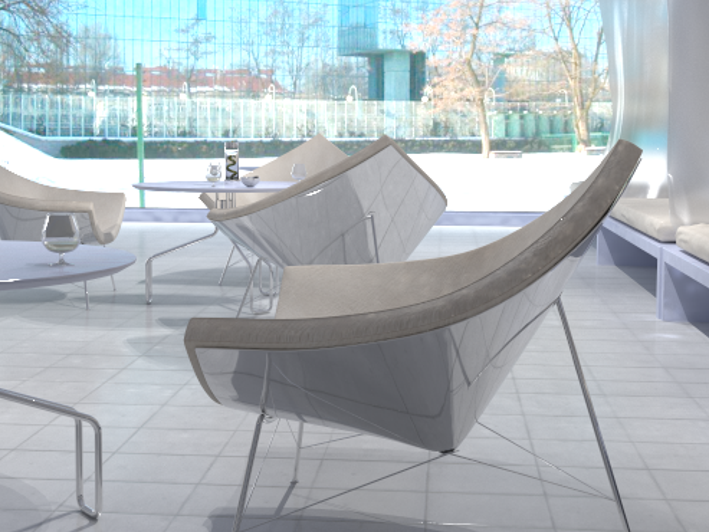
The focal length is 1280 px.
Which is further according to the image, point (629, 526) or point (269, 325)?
point (629, 526)

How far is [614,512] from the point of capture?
263 cm

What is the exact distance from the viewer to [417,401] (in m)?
2.12

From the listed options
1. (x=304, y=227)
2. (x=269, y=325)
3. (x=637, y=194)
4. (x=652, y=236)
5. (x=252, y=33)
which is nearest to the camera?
(x=269, y=325)

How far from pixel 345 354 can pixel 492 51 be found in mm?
10255

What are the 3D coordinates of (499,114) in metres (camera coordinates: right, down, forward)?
(1.36, -1.43, 12.00)

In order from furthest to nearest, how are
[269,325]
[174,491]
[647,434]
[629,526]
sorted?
[647,434] > [174,491] > [629,526] > [269,325]

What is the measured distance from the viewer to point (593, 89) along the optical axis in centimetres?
1192

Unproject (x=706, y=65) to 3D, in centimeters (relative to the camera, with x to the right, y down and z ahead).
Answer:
(143, -82, 522)

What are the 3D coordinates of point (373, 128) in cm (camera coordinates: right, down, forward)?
(18, -131, 1210)

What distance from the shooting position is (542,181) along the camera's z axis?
12040 millimetres

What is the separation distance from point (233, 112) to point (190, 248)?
4050mm

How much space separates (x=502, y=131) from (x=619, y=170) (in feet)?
32.3

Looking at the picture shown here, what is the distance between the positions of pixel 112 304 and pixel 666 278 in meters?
2.38

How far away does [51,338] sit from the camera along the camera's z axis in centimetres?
470

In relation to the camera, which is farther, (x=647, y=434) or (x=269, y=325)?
(x=647, y=434)

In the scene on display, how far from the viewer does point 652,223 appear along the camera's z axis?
18.3 ft

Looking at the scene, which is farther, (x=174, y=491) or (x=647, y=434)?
(x=647, y=434)

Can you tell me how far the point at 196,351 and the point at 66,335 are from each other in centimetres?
285

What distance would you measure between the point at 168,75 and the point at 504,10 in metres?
3.24

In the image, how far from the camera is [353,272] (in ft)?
9.28

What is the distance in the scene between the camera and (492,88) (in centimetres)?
1198

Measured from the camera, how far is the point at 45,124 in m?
12.3
